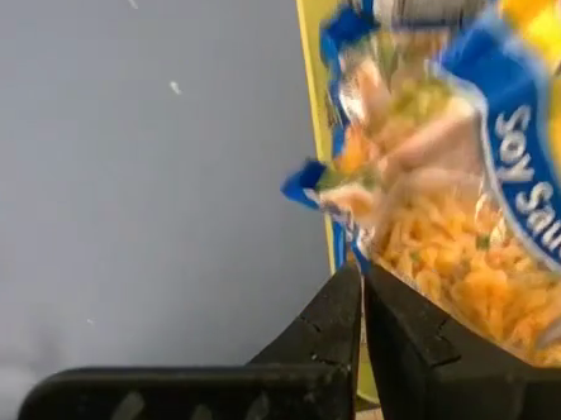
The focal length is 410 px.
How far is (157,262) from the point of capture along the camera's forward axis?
0.746ft

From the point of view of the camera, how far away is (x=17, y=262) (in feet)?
0.786

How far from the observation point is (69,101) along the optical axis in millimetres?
218

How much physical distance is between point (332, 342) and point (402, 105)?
68 mm

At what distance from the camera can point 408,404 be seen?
6.6 centimetres

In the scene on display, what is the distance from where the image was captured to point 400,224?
0.108 metres

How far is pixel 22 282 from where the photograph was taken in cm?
24.1

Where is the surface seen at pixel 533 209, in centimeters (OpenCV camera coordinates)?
(6.8, 0.0, 10.3)

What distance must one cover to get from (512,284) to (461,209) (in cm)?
2.6

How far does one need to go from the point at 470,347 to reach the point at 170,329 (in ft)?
0.658

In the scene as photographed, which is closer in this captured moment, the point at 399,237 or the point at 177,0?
the point at 399,237

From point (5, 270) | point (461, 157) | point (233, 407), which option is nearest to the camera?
point (233, 407)

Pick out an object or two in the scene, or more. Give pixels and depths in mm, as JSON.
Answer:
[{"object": "yellow soy-sauce packet", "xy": [523, 232], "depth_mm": 105}]

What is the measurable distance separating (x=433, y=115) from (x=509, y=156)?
0.073 ft

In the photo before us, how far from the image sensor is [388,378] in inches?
3.05

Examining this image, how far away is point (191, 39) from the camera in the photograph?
203mm

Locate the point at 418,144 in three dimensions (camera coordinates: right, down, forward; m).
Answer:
(0.036, -0.017, 0.103)

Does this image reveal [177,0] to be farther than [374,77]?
Yes
